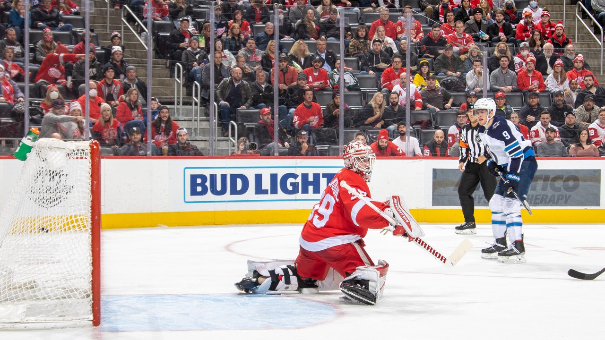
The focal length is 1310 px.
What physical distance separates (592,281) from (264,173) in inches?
333

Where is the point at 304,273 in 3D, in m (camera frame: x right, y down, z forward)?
(0.01, 0.67, 8.45)

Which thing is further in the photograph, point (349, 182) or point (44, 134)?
point (44, 134)

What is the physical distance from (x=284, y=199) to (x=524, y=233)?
3475 millimetres

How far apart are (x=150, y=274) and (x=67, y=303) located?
8.48 ft

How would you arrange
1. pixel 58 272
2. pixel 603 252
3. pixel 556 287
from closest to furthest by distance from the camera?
pixel 58 272 < pixel 556 287 < pixel 603 252

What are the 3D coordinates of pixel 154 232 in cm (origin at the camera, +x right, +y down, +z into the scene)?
(-179, 75, 1579)

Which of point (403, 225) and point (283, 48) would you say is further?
point (283, 48)

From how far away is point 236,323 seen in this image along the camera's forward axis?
6.83 metres

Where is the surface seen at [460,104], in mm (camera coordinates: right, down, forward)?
(2251, -939, 18625)

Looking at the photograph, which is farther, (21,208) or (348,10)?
(348,10)

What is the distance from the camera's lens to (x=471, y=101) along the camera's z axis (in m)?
18.6

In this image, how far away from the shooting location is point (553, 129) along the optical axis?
60.7ft

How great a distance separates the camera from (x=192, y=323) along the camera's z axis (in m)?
6.79

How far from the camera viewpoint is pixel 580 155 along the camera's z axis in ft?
61.0

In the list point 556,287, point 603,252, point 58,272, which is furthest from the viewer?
point 603,252

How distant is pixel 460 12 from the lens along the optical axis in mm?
25031

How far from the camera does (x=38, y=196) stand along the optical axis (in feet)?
26.4

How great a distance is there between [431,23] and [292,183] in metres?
3.32

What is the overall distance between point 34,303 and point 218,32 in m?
10.1

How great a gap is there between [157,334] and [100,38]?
33.2ft

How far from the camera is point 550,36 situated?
84.4 ft

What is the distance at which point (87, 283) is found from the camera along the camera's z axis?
24.6ft
